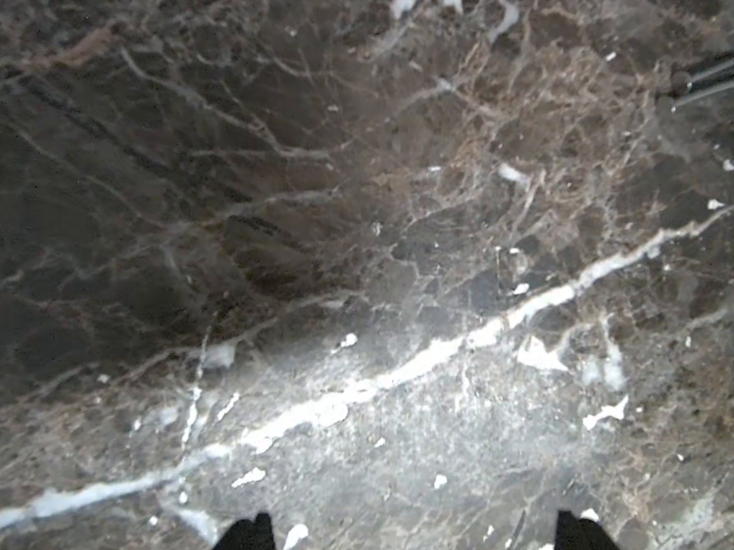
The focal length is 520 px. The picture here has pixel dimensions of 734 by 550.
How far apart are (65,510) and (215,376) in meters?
0.05

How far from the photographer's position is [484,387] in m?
0.16

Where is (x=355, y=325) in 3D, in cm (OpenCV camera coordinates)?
(-0.3, 1.3, 14.9)

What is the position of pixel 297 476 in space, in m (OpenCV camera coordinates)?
(-0.019, 0.054, 0.154)

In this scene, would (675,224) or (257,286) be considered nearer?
(257,286)

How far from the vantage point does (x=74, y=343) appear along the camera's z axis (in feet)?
0.44

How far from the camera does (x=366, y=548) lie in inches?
6.43

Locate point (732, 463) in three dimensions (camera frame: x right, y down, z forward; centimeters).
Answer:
(14.2, 6.8, 19.0)

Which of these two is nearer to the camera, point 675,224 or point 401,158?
point 401,158

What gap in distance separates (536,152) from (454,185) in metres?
0.03

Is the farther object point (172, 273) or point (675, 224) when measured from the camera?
point (675, 224)

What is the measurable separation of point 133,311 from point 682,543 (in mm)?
207

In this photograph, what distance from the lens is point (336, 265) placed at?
144 millimetres

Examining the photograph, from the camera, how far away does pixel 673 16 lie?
5.87 inches

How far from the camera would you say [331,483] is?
15.7cm

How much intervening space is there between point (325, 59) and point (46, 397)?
0.10 m

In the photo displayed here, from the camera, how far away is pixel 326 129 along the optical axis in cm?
13.6

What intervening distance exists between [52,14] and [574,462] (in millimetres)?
189

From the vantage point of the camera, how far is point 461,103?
14.2 cm

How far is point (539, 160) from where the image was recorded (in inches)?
5.89

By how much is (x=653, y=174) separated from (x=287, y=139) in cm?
11.6
